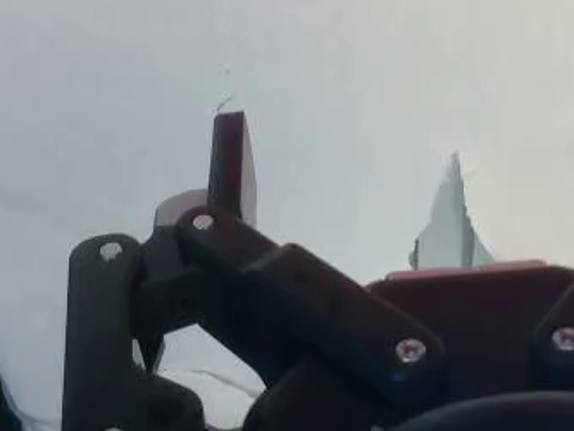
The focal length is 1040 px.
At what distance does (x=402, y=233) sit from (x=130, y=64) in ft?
0.745

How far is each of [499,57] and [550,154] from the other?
0.288ft

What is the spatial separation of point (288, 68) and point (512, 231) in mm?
208

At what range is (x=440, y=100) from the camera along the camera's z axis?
0.659 metres

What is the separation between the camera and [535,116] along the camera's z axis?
0.667m

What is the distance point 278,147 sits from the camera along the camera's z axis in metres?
0.690

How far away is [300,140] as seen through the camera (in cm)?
68.6

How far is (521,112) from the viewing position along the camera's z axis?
2.183 ft

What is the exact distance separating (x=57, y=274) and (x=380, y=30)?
319 millimetres

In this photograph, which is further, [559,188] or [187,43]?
[559,188]

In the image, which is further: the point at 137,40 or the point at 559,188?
the point at 559,188

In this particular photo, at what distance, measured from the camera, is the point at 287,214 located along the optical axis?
0.733 m

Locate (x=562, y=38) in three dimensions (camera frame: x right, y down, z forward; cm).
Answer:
(16.3, -10.4, 62.6)

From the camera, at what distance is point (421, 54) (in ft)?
2.088

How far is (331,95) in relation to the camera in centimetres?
66.0

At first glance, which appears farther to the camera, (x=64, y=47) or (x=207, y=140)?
(x=207, y=140)

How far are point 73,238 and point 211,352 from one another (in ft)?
0.515

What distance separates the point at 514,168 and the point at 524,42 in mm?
100

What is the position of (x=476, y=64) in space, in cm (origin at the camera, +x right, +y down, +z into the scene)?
(11.5, -9.1, 64.0)

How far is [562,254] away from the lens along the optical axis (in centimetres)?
75.5

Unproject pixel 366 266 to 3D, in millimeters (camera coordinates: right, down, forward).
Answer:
(58, 37, 766)
